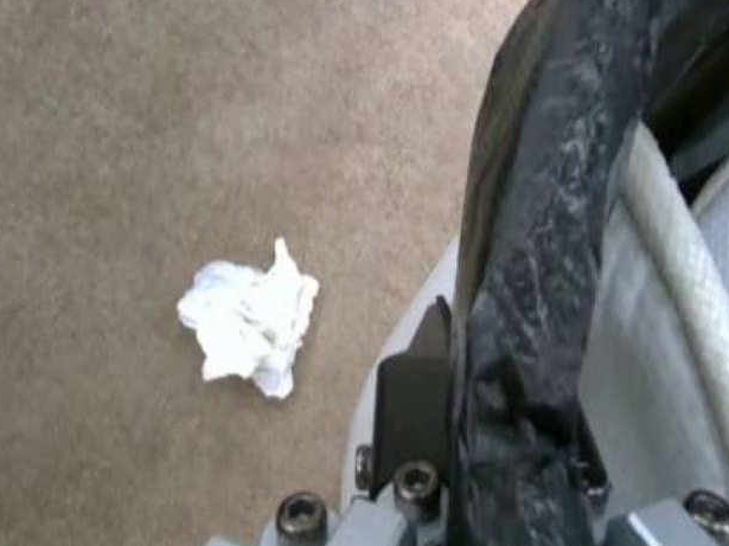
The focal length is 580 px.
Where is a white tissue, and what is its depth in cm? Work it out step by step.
Location: (250, 314)
Edges: (185, 294), (307, 326)
Size in pixels = sqrt((307 - 185)^2 + (326 - 294)^2) = 126 px
Actual size ≈ 9.0 cm
Distance from the camera = focal length * actual size / size in pixels = 580 * 9.0 / 126 = 41.4 cm
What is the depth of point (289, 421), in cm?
44.1
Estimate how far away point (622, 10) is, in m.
0.09
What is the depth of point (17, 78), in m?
0.46
